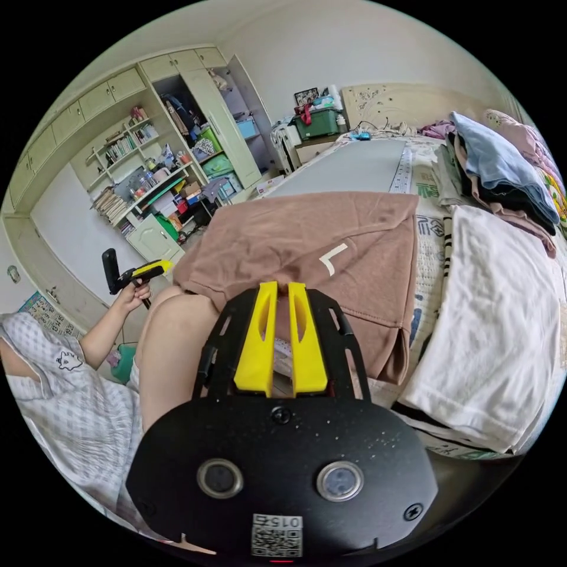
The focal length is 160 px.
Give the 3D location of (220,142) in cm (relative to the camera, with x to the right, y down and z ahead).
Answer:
(-92.8, -212.1, 179.2)

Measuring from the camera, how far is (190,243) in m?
2.332

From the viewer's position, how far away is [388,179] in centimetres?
43.0

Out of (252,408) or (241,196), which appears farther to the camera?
(241,196)

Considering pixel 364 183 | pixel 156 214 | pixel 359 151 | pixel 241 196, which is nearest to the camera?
pixel 364 183

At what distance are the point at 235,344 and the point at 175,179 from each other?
8.905ft

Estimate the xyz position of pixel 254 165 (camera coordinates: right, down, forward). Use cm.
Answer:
(-49.9, -211.3, 241.3)

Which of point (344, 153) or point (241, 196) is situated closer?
point (344, 153)

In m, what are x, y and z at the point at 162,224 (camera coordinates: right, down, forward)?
(-1.679, -0.868, 1.850)

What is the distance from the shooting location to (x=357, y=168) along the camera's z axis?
56.1 centimetres

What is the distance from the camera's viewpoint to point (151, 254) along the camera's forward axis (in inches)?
68.03

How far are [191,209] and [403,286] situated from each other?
112.92 inches

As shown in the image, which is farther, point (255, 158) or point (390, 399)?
point (255, 158)

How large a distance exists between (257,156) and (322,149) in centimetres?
164.2

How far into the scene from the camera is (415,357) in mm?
159

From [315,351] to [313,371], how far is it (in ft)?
0.034

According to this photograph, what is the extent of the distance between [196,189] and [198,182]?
11.5 centimetres

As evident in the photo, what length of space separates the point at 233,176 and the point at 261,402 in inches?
118.23

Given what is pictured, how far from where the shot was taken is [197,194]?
1.926 metres

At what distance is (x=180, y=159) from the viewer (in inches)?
63.40

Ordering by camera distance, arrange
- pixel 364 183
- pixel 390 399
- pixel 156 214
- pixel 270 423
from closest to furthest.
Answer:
pixel 270 423 < pixel 390 399 < pixel 364 183 < pixel 156 214

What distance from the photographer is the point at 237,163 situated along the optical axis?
2.156 meters

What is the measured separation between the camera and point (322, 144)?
1.503 m
